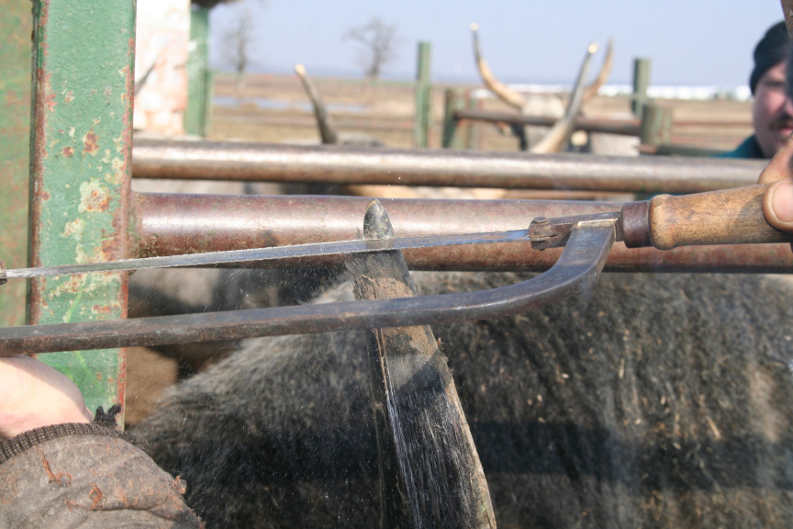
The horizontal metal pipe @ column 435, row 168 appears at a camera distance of 2.03m.
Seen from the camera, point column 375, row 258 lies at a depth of 1.58m.
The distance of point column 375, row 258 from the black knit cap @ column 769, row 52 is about 1.15m.
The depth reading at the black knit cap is 2.31m.
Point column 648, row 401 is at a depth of 1.79m.
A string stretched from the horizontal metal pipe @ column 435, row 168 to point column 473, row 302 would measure 0.59m.
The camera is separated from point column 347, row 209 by 1.66m.
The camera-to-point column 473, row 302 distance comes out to 1.48m.
